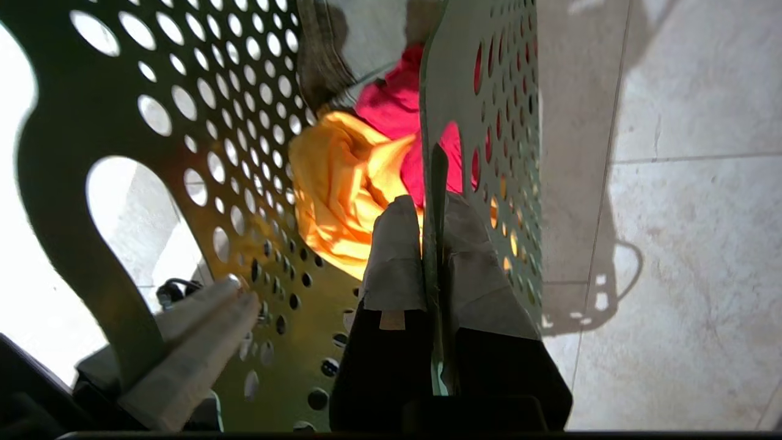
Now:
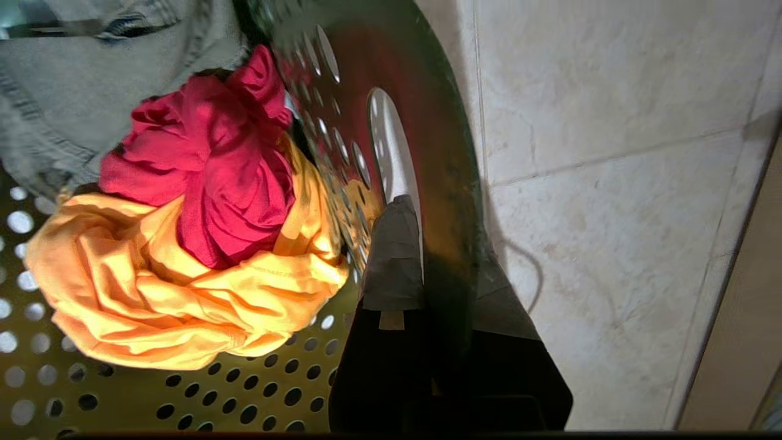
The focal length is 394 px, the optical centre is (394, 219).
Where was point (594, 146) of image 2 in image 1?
[718, 143]
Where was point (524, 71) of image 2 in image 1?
[663, 66]
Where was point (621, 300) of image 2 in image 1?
[719, 301]
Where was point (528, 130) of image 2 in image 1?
[655, 118]
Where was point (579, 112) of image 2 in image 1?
[709, 109]
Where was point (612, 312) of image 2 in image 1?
[707, 311]
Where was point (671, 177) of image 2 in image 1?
out of view
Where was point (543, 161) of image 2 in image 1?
[664, 148]
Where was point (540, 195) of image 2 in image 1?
[655, 179]
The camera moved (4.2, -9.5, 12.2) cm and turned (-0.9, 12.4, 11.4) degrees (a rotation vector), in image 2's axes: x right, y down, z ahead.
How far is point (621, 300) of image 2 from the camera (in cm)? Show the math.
In image 1: (719, 301)
Lens distortion: small
Corrected for the turn = (719, 301) rotated by (0.9, -12.4, -11.4) degrees = (603, 235)
Shift in y = 235 − 300 = -65 px
Pixels from centre = 235 − 219 = 16 px
Depth = (focal length × move down − pixels from centre × move ahead) / shift = (394 × (-9.5) − 16 × 12.2) / (-65) = (-3743 − 195.2) / (-65) = -3938.2 / (-65) = 60.6 cm
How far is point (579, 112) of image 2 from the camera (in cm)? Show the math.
In image 1: (709, 109)
Lens distortion: small
Corrected for the turn = (709, 109) rotated by (0.9, -12.4, -11.4) degrees = (566, 71)
Shift in y = 71 − 112 = -41 px
Pixels from centre = 71 − 219 = -148 px
Depth = (focal length × move down − pixels from centre × move ahead) / shift = (394 × (-9.5) − (-148) × 12.2) / (-41) = (-3743 − (-1805.6)) / (-41) = -1937.4 / (-41) = 47.3 cm
